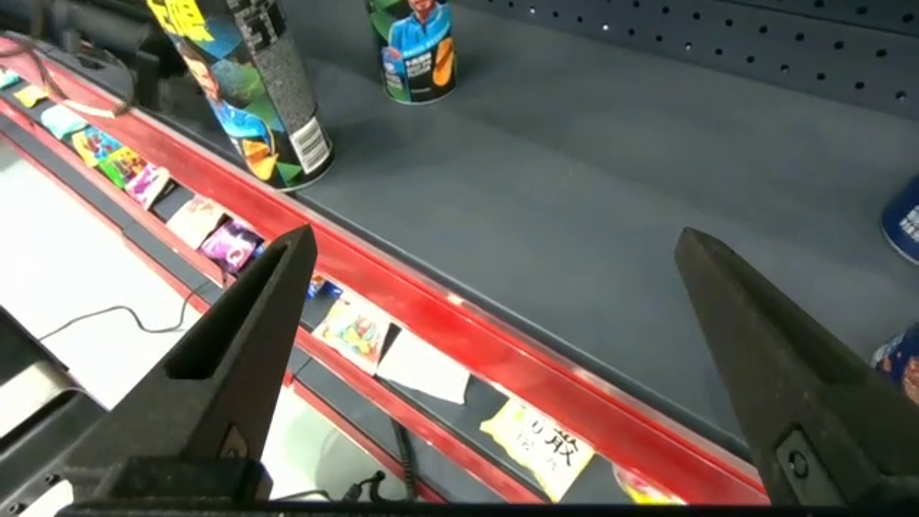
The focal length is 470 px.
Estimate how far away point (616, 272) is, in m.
0.273
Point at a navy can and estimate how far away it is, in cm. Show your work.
Pixel: (412, 22)
Edges: (378, 53), (454, 46)
Size in the image = √((454 - 378)² + (53 - 46)²) = 76 px
Actual size ≈ 5.9 cm
Distance from the camera = focal length · actual size / size in the image = 470 · 5.9 / 76 = 36.5 cm
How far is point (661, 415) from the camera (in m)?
0.225
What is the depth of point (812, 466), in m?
0.076
